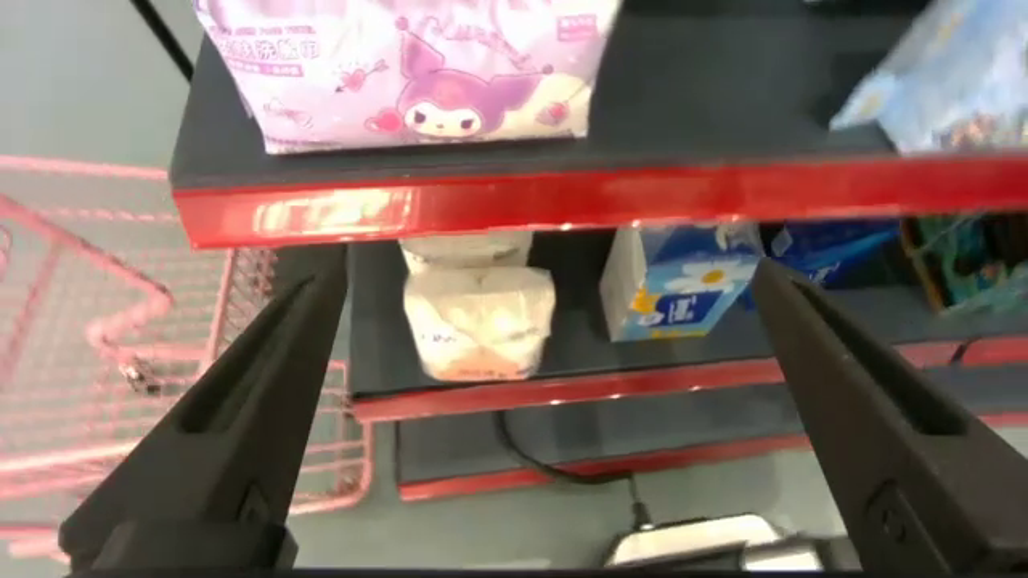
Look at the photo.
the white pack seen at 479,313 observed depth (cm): 58.3
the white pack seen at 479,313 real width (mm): 155
